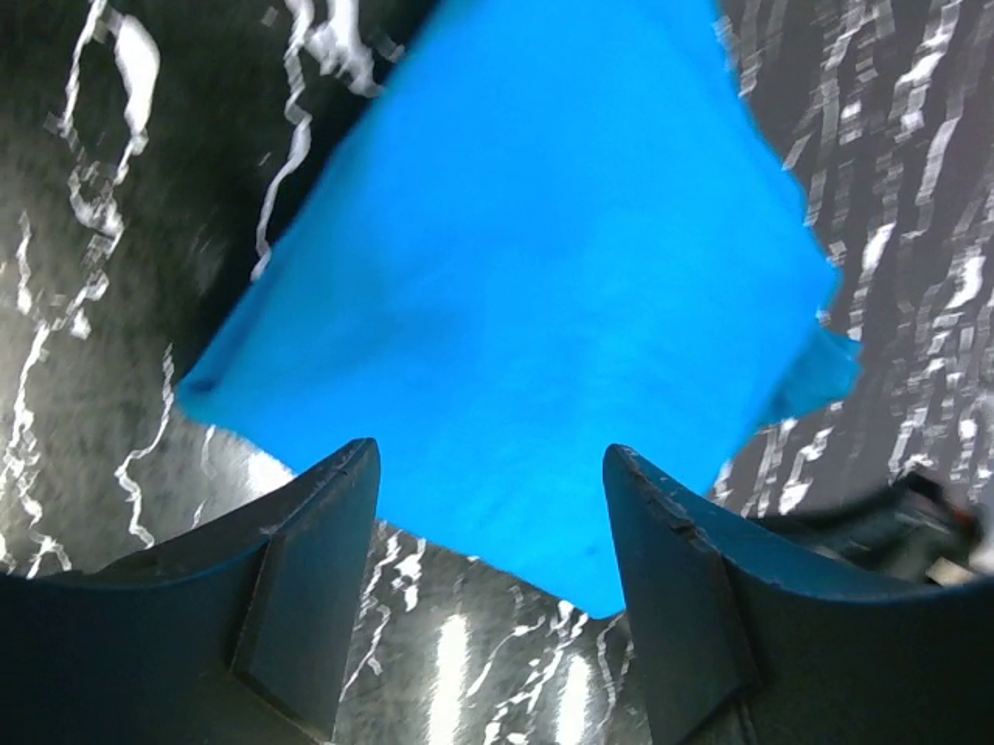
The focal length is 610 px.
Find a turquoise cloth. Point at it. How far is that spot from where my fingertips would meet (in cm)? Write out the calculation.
Where the fingertips would meet: at (491, 456), depth: about 14.9 cm
Turquoise cloth: at (550, 259), depth: about 20.0 cm
Ahead = object depth - fingertip depth = 20.0 - 14.9 = 5.1 cm
Right of the fingertips: about 1.9 cm
Down from the fingertips: about -5.8 cm
Distance = sqrt(ahead^2 + right^2 + down^2) = sqrt(5.1^2 + 1.9^2 + (-5.8)^2) = 8.0 cm
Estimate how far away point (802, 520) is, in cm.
28.6
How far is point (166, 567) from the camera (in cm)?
6.9
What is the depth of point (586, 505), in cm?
23.7
